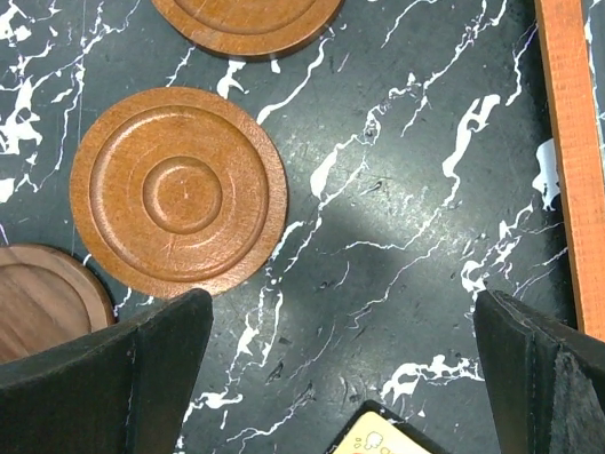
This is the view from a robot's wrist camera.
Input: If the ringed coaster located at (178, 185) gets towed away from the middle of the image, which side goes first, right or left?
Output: left
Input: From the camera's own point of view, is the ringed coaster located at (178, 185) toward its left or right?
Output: left
